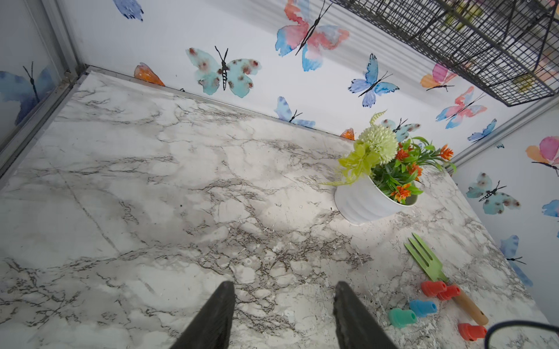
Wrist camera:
> Tell me how far the end effector's fingertips are from the flower pot @ (364, 204). I need it in metres.
~0.302 metres.
